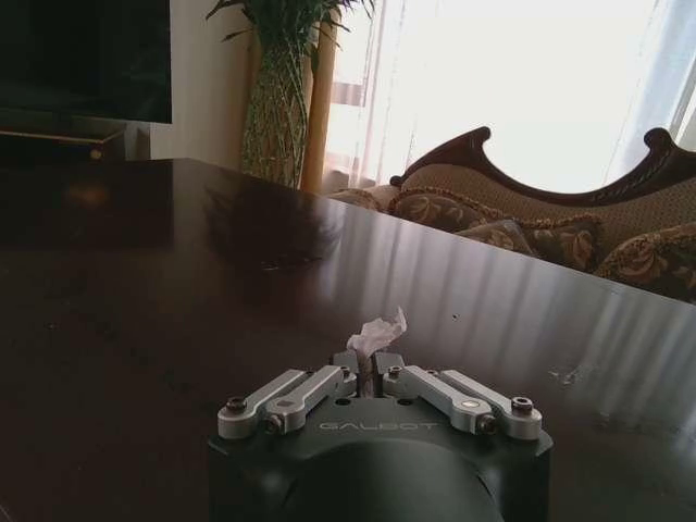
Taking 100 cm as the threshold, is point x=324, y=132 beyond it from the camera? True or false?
True
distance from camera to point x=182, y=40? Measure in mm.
2298 mm
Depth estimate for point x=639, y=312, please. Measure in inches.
14.0 in
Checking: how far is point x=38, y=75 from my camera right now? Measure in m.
1.859 m
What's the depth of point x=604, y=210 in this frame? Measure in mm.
1435 mm
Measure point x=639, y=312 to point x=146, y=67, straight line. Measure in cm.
223.7 cm
